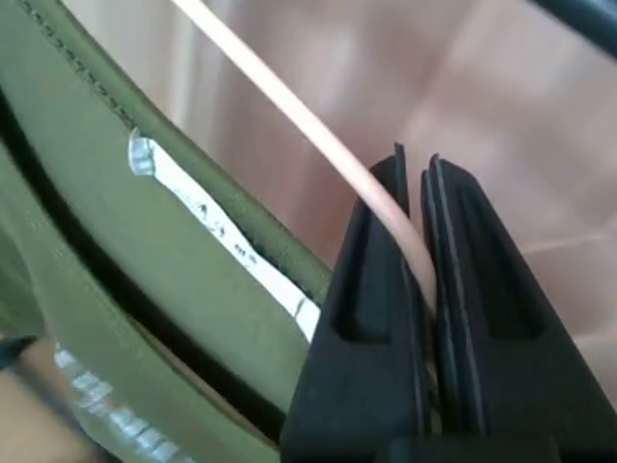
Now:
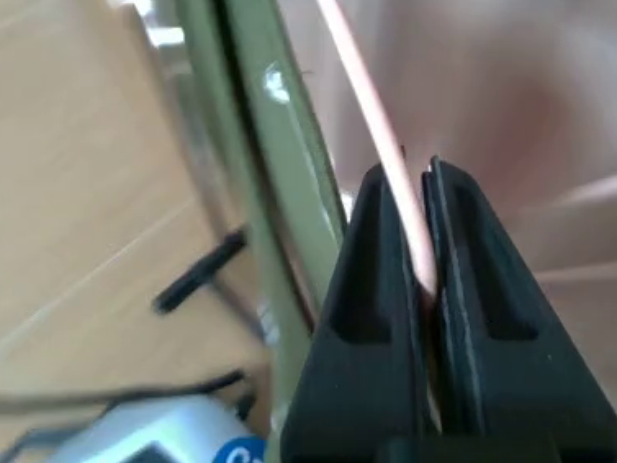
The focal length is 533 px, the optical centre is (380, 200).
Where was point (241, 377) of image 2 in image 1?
out of view
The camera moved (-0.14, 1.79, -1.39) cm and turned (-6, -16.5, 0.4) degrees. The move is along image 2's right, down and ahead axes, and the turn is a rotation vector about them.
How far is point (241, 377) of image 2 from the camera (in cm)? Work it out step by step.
Same point in image 1: out of view, so can't triangulate
Estimated depth ≈ 107.0 cm
